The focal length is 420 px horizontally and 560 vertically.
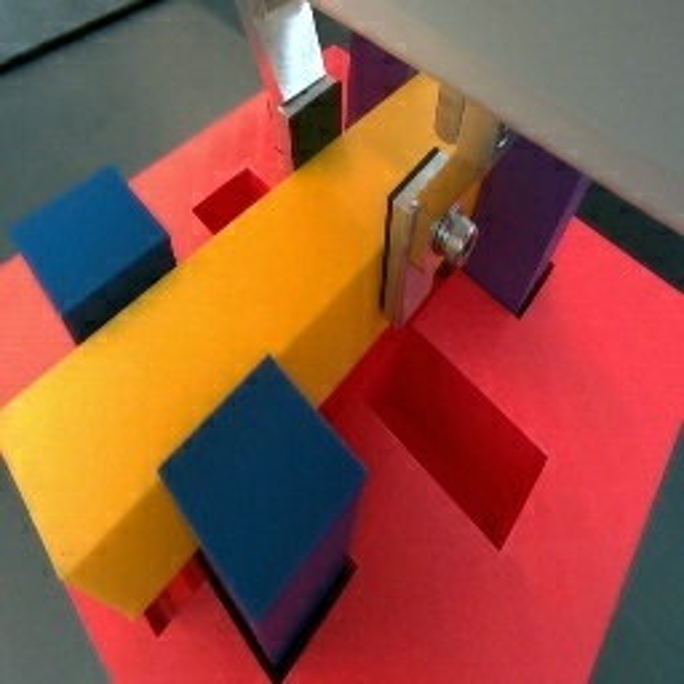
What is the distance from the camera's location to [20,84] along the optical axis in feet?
1.040

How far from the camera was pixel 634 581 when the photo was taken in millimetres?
183

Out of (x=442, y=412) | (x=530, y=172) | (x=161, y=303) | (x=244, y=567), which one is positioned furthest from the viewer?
(x=442, y=412)

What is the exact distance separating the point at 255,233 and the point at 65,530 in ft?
0.231

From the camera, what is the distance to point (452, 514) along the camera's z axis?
0.136m

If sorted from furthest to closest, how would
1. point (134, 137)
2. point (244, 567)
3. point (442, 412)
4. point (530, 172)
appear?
point (134, 137)
point (442, 412)
point (530, 172)
point (244, 567)

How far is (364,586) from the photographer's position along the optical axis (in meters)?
0.125

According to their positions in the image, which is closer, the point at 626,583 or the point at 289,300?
the point at 289,300

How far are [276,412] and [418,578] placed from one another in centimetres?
6.9

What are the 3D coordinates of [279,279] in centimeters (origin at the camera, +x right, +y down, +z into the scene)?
(-1.5, -1.3, 11.2)

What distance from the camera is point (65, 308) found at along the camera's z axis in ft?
0.313

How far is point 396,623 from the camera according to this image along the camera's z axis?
0.396 ft

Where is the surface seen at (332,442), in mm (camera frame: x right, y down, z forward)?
(0, 15, 85)

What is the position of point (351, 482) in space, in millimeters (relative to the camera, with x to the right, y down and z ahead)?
(3, 20, 81)

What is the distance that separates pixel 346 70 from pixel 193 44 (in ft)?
0.599

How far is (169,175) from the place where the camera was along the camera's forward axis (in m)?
0.202

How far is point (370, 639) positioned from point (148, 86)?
13.17 inches

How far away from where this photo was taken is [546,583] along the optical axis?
0.418 feet

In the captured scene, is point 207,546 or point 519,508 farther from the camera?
point 519,508

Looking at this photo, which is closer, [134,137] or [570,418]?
[570,418]

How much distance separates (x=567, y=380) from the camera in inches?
6.34

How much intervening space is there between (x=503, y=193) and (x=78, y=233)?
0.454 ft

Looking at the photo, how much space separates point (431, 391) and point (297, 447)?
107 mm
